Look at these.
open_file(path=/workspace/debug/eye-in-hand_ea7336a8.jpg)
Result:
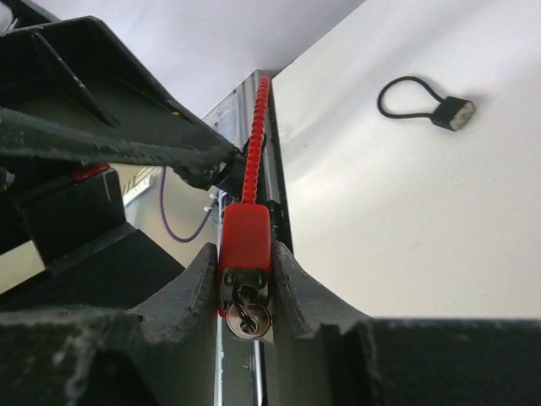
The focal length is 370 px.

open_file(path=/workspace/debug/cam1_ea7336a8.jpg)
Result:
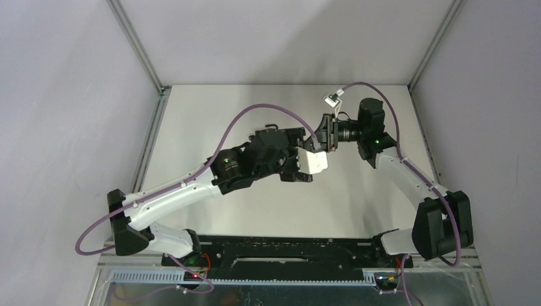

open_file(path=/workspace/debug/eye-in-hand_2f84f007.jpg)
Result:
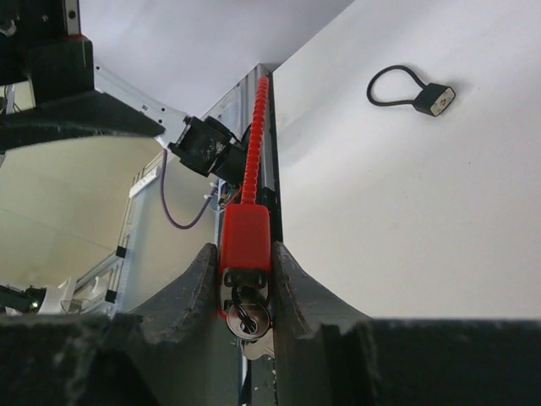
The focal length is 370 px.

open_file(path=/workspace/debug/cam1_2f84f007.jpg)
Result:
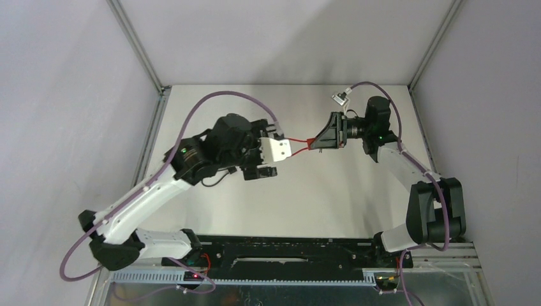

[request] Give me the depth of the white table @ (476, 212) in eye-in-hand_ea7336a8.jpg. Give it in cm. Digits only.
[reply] 36.8
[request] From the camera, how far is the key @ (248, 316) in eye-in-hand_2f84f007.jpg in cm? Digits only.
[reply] 11.9
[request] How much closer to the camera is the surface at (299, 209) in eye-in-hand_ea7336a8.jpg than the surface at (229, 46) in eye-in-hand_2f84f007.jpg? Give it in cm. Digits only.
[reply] 25.1
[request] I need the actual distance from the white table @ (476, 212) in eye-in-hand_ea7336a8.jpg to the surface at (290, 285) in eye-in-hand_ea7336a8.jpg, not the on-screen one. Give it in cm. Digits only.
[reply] 33.5
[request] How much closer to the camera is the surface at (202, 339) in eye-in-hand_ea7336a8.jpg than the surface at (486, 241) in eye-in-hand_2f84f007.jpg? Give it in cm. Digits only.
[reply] 24.6
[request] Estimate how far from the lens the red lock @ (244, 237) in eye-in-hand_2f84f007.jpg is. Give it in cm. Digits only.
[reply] 12.5
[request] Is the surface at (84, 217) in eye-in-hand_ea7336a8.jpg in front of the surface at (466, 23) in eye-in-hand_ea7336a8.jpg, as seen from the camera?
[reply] Yep
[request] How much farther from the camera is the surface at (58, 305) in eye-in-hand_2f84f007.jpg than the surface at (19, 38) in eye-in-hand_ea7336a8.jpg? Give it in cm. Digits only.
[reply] 86.6
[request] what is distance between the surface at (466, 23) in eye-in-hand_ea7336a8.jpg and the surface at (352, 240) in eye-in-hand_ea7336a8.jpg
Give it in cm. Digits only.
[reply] 31.0
